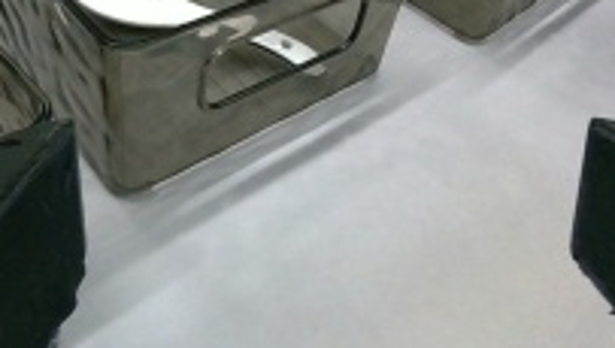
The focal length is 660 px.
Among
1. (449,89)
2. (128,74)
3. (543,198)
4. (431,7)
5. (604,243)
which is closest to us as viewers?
(604,243)

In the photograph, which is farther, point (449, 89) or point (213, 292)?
point (449, 89)

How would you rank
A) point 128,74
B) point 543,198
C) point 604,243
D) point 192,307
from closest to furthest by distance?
point 604,243 → point 128,74 → point 192,307 → point 543,198

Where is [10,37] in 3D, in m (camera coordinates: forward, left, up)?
(0.267, 0.125, 0.057)

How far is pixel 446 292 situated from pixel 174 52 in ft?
0.435

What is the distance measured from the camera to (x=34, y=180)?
80mm

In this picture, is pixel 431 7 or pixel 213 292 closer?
pixel 213 292

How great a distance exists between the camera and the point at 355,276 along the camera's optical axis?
249mm

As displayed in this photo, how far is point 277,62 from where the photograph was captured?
32.0cm

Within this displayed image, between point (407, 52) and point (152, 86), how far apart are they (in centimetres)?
16.9

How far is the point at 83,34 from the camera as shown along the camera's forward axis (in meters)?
0.205

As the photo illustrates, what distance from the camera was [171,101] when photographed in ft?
0.748

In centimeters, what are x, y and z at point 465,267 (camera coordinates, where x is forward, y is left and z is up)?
(26.1, -6.0, -3.6)

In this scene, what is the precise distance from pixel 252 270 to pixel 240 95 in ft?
0.220

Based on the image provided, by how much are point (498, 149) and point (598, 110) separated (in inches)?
2.84

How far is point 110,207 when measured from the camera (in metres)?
0.248

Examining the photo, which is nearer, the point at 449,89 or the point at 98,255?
the point at 98,255

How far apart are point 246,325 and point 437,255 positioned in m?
0.081

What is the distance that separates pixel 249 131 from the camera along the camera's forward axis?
278 mm

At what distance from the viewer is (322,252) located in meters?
0.253

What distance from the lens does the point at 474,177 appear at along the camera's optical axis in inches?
11.57

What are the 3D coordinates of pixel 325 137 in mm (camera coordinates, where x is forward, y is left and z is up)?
(293, -8, 17)

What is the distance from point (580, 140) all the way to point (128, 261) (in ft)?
0.719
